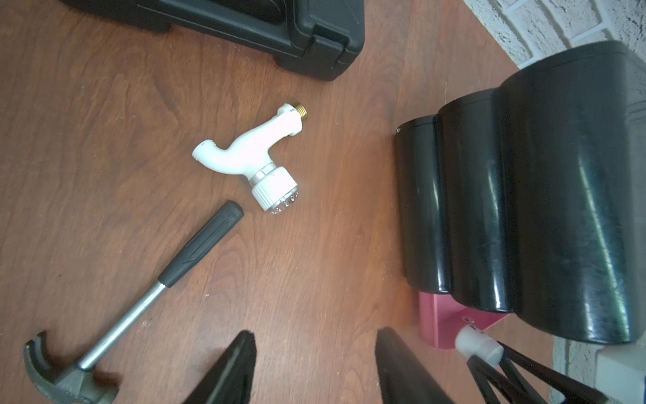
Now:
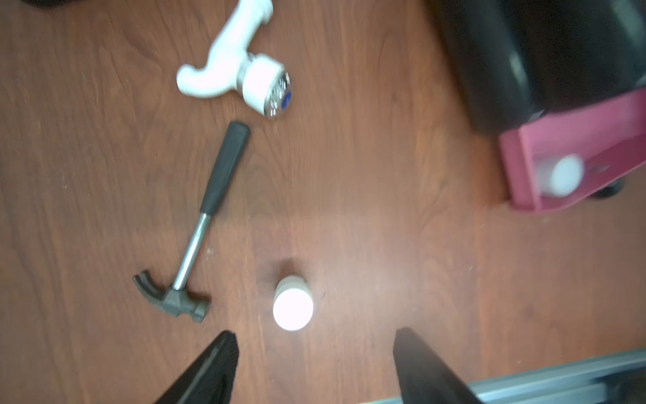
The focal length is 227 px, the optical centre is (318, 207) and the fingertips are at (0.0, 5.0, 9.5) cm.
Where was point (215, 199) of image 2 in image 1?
[182, 271]
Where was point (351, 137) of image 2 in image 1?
[322, 248]
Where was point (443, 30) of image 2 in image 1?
[402, 200]
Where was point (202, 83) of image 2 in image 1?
[219, 161]
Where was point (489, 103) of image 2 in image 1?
[419, 268]
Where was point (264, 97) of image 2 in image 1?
[274, 201]
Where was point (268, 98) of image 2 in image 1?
[278, 203]
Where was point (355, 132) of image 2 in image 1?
[326, 245]
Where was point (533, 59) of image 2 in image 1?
[451, 265]
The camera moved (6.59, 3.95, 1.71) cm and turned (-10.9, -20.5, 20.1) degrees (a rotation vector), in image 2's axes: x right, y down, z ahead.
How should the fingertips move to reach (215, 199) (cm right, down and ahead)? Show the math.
Same point in image 1: (182, 271)
Lens distortion: small
Without the rotation = (182, 271) rotated by (10.9, 20.5, -20.1) degrees = (296, 245)
Disparity in x = 296 - 215 = 81 px
Pixels from centre = 296 - 318 = -22 px
Depth = (focal length × move right - pixels from centre × move ahead) / disparity = (227 × 6.59 - (-22) × 1.71) / 81 = (1495.93 - (-37.62)) / 81 = 1533.55 / 81 = 18.9 cm
Right of the camera = (x - centre x) × depth / focal length = (215 - 318) × 18.9 / 227 = -8.6 cm
Down from the camera = (y - centre y) × depth / focal length = (199 - 207) × 18.9 / 227 = -0.7 cm
From the fingertips = (right, down, depth) - fingertips = (-8.6, -0.7, 18.9) - (0.0, 5.0, 9.5) = (-8.6, -5.7, 9.4) cm
Is that point where the fingertips would close? no
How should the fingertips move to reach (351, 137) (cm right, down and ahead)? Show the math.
Same point in image 1: (322, 248)
Lens distortion: small
Without the rotation = (322, 248) rotated by (10.9, 20.5, -20.1) degrees = (413, 187)
Disparity in x = 413 - 351 = 62 px
Pixels from centre = 413 - 318 = 95 px
Depth = (focal length × move right - pixels from centre × move ahead) / disparity = (227 × 6.59 - 95 × 1.71) / 62 = (1495.93 - 162.45) / 62 = 1333.48 / 62 = 21.5 cm
Right of the camera ≈ 3.1 cm
Down from the camera ≈ -6.2 cm
From the fingertips = (right, down, depth) - fingertips = (3.1, -6.2, 21.5) - (0.0, 5.0, 9.5) = (3.1, -11.2, 12.0) cm
Is that point where the fingertips would close? no
